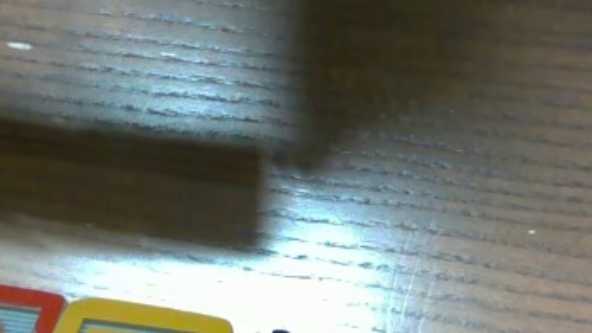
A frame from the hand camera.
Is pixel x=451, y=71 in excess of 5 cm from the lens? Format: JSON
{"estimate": true}
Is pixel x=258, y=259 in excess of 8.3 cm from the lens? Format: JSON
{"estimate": true}
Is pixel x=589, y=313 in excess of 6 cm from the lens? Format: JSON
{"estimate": true}
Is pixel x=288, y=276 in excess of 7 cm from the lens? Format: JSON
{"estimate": true}
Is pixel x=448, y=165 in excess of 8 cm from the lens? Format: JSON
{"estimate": true}
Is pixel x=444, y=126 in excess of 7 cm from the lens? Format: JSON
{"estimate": true}
